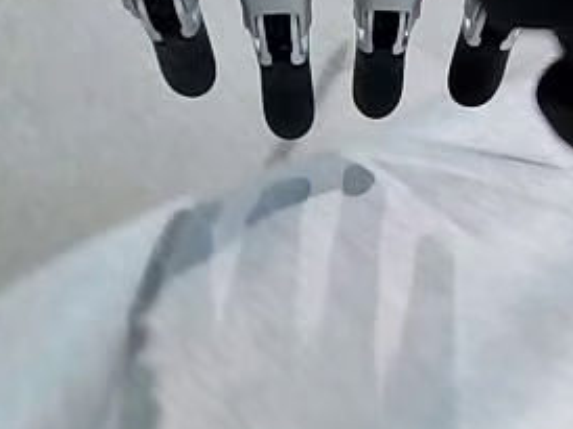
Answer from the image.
- What is the depth value of point (17, 407)?
- Approximately 18.2 cm.
- Which is nearer to the camera, would you say: point (482, 80) or point (178, 145)?
- Point (482, 80).
- From the camera, how far is point (277, 9)?
- Approximately 14.7 cm.
- Distance of point (180, 390) from the lens?
- Approximately 19.3 cm.
- depth of point (134, 160) relative to point (101, 379), how much more
- Approximately 9.5 cm.
- how far apart point (482, 80) and point (101, 379)
- Approximately 13.4 cm.
- Let me check the distance from point (277, 9) to point (180, 390).
- Approximately 11.1 cm.
- Give the 3D distance separating point (178, 145) and point (17, 407).
- Approximately 13.9 cm.
